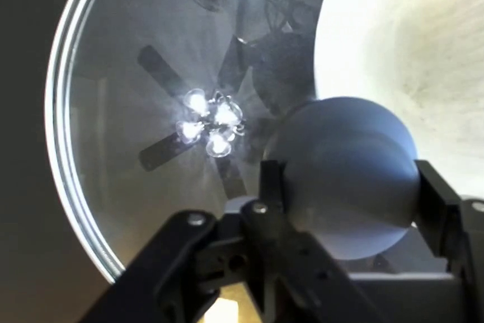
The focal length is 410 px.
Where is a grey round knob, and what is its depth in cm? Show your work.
Location: (349, 197)
Endpoints: (323, 99), (376, 254)
Apparent size = sqrt((376 - 323)^2 + (254 - 99)^2) = 164 px
Physical size ≈ 6.4 cm
Depth = focal length * physical size / apparent size = 410 * 6.4 / 164 = 16.0 cm
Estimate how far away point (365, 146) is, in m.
0.15
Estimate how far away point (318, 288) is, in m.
0.08
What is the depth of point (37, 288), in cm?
50.4
